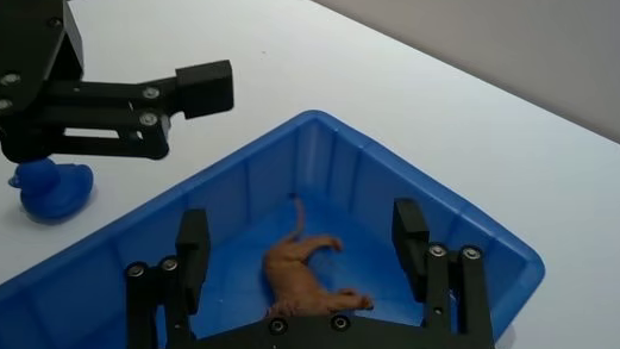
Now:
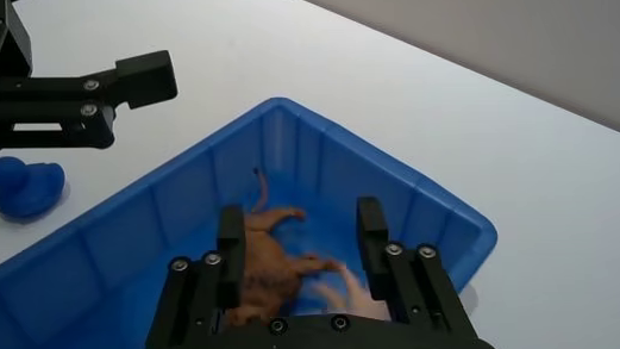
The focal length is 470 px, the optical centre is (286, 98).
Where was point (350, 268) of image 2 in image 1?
[383, 292]
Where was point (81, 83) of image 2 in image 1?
[140, 91]
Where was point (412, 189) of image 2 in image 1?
[455, 215]
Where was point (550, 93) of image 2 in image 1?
[591, 120]
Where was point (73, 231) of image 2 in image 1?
[105, 238]
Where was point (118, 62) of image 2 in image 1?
[178, 70]
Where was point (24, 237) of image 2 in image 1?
[52, 240]
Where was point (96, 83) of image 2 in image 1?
[156, 92]
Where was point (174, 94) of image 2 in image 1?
[230, 106]
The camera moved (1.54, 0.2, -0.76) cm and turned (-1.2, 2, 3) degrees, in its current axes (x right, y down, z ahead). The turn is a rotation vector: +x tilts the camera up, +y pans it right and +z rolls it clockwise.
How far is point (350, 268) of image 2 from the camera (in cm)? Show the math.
In image 1: (383, 292)
Lens distortion: small
Corrected for the turn = (383, 292) rotated by (1.2, -2, -3) degrees = (375, 274)
Disparity in x = 375 − 350 = 25 px
Pixels from centre = 375 − 286 = 89 px
Depth = (focal length × move right − pixels from centre × move ahead) / disparity = (470 × 1.54 − 89 × (-0.76)) / 25 = (723.8 − (-67.64)) / 25 = 791.44 / 25 = 31.7 cm
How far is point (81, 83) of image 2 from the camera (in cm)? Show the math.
In image 1: (140, 91)
Lens distortion: small
Corrected for the turn = (140, 91) rotated by (1.2, -2, -3) degrees = (121, 89)
Disparity in x = 121 − 81 = 40 px
Pixels from centre = 121 − 286 = -165 px
Depth = (focal length × move right − pixels from centre × move ahead) / disparity = (470 × 1.54 − (-165) × (-0.76)) / 40 = (723.8 − 125.4) / 40 = 598.4 / 40 = 15.0 cm
